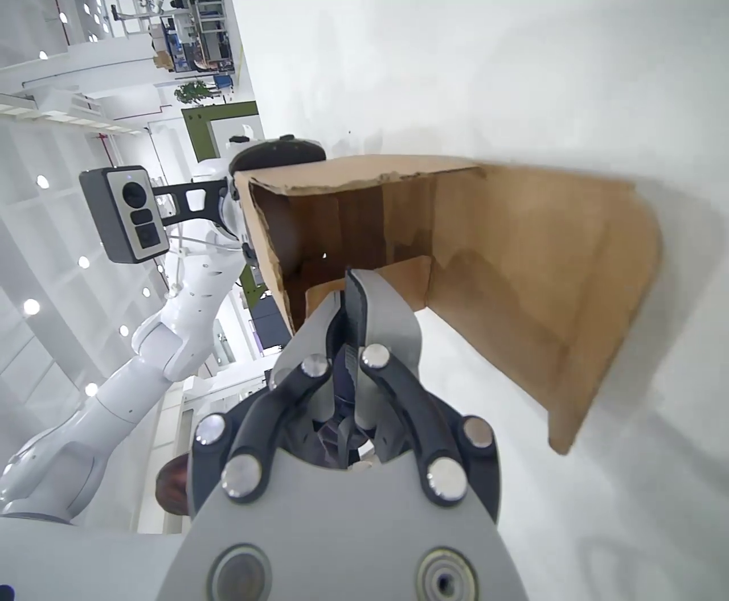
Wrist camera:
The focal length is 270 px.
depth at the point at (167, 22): 3708 millimetres
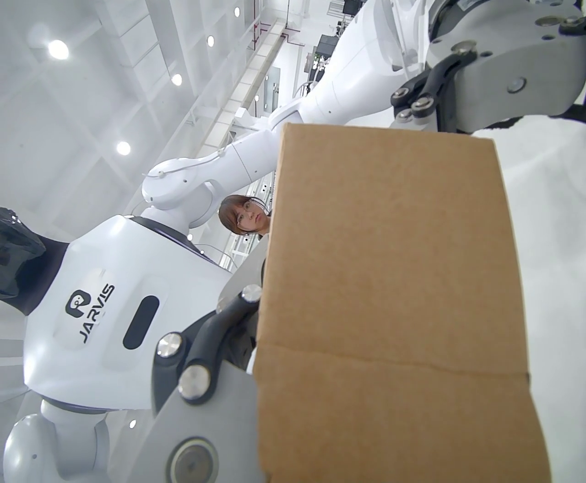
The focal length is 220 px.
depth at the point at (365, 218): 67 millimetres
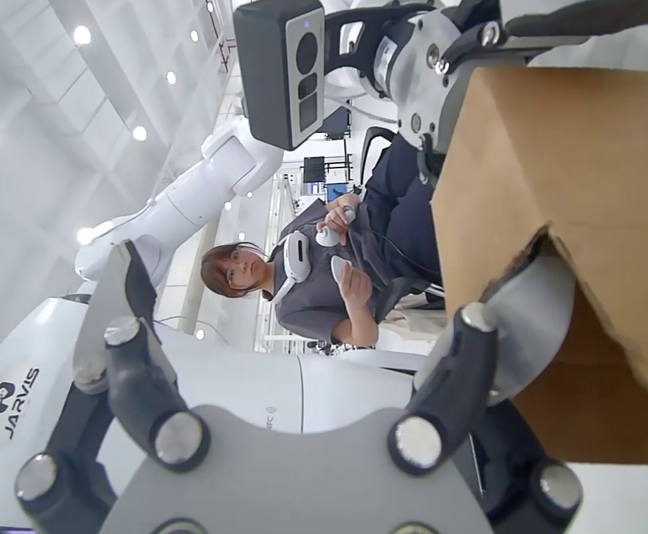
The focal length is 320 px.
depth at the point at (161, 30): 4652 millimetres
